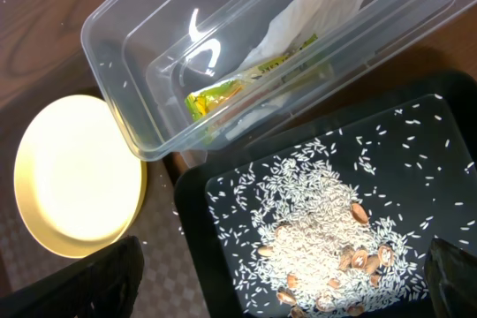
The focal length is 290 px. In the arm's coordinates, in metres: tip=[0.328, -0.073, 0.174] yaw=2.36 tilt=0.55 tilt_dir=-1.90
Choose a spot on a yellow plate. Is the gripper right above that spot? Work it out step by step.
Yellow plate: at (79, 171)
Where the gripper would land: (329, 206)
Error right in the image ≈ -0.300 m
Error up in the image ≈ 0.031 m
Image right, in the arm's axes = (cos(yaw), sin(yaw)) = (cos(2.36), sin(2.36)) = (-0.710, 0.704)
Image up, in the arm's axes = (-sin(yaw), cos(yaw)) = (-0.704, -0.710)
Move = error right × image right + error up × image up = -0.300 × (-0.710, 0.704) + 0.031 × (-0.704, -0.710) = (0.191, -0.233) m
Target = tip + move = (0.328, -0.073) + (0.191, -0.233) = (0.519, -0.306) m
Length of the move = √(0.191² + (-0.233)²) = 0.301 m
Lined up (within 0.02 m)? 0.301 ≥ 0.02, so no
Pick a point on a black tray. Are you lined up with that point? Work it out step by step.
Black tray: at (450, 84)
Where the gripper would land: (329, 206)
Error right in the image ≈ 0.097 m
Error up in the image ≈ 0.101 m
Image right, in the arm's axes = (cos(yaw), sin(yaw)) = (cos(2.36), sin(2.36)) = (-0.710, 0.704)
Image up, in the arm's axes = (-sin(yaw), cos(yaw)) = (-0.704, -0.710)
Move = error right × image right + error up × image up = 0.097 × (-0.710, 0.704) + 0.101 × (-0.704, -0.710) = (-0.140, -0.003) m
Target = tip + move = (0.328, -0.073) + (-0.140, -0.003) = (0.188, -0.076) m
Length of the move = √((-0.140)² + (-0.003)²) = 0.140 m
Lined up (within 0.02 m)? 0.140 ≥ 0.02, so no
